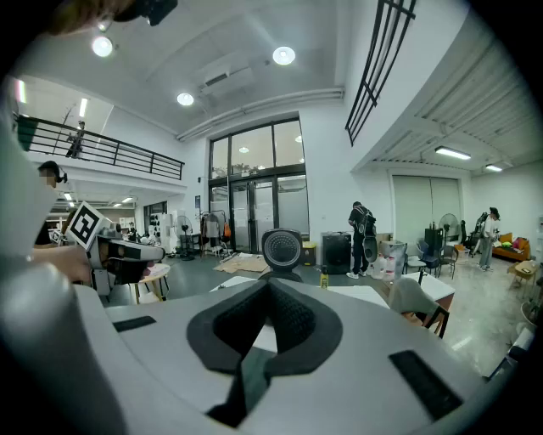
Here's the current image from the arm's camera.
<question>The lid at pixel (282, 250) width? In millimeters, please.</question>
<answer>Around 252 millimeters, I'd say.</answer>
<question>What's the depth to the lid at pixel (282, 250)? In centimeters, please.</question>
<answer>I'd estimate 81 centimeters.</answer>
